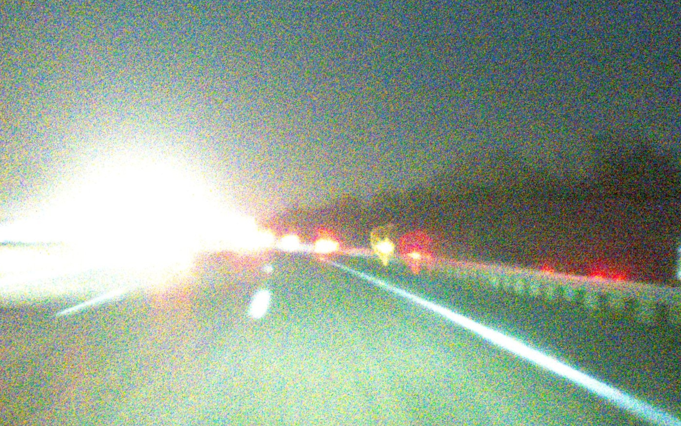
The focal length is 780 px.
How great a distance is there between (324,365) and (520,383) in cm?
233

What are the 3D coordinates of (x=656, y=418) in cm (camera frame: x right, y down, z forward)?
(273, 169, 678)

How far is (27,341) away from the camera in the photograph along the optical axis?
1105cm

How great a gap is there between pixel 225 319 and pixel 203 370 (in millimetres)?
5681

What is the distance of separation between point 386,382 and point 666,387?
9.39 feet

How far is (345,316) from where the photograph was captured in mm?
14677

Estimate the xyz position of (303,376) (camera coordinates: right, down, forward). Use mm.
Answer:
(-399, 1706, 8505)

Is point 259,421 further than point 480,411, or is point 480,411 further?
point 480,411

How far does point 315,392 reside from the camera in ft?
25.0

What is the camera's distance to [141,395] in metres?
7.45

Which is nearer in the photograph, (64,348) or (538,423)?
(538,423)

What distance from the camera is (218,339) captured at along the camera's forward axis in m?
11.5

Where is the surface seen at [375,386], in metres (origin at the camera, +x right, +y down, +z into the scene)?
(0.35, 1.69, 7.95)

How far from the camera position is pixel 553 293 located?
20.1 meters

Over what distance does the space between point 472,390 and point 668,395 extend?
1856 millimetres

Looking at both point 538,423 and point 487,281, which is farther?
point 487,281

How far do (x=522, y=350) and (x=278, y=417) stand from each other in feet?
16.7

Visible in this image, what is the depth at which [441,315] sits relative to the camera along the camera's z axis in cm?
1566

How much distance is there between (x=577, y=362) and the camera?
940cm

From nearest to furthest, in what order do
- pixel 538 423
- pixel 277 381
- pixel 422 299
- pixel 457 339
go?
pixel 538 423 < pixel 277 381 < pixel 457 339 < pixel 422 299

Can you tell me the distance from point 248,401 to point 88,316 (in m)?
8.00

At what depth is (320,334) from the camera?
12167 millimetres

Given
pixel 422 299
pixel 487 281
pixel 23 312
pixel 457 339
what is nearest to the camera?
pixel 457 339
